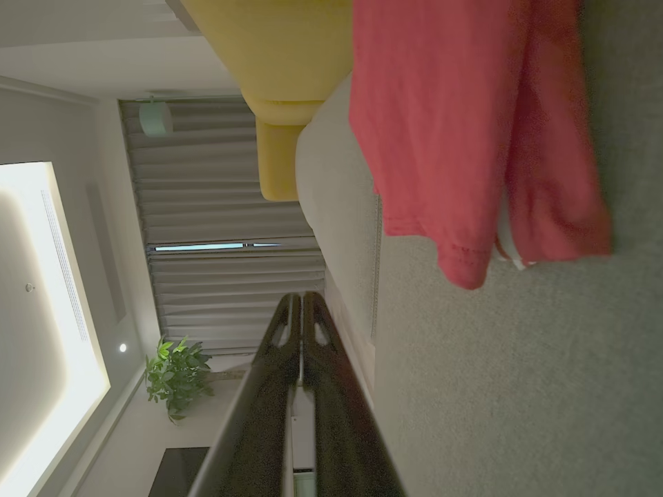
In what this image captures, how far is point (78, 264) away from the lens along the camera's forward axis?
276.6 cm

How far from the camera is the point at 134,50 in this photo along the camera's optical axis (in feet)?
5.44

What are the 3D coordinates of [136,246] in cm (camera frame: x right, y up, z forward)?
(-210.6, 2.5, 349.5)

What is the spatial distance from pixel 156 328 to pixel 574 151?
4332 millimetres

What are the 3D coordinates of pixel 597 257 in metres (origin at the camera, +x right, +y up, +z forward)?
(0.097, -0.004, 0.131)

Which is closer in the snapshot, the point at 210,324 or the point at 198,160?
the point at 198,160

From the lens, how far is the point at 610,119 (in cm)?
12.7

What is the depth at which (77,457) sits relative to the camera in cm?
237.6

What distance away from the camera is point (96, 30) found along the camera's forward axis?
146.4 centimetres

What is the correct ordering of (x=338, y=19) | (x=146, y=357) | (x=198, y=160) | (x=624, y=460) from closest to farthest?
(x=624, y=460) → (x=338, y=19) → (x=198, y=160) → (x=146, y=357)

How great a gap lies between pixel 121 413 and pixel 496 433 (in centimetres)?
389.2

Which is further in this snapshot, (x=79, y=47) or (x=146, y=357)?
(x=146, y=357)

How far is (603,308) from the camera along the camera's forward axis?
12.9 cm

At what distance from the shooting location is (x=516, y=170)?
14.1cm

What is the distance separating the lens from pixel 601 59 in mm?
130

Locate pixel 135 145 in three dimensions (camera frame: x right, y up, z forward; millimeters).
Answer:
(-1963, 1042, 3310)

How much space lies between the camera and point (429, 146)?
17.7 centimetres

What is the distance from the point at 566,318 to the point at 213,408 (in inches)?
143.32

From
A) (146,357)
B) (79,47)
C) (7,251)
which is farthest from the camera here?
(146,357)

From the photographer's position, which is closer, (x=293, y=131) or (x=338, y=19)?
(x=338, y=19)

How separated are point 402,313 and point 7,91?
10.037ft

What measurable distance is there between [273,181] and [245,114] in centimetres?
106.5

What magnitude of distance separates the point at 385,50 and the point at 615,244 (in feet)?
0.45
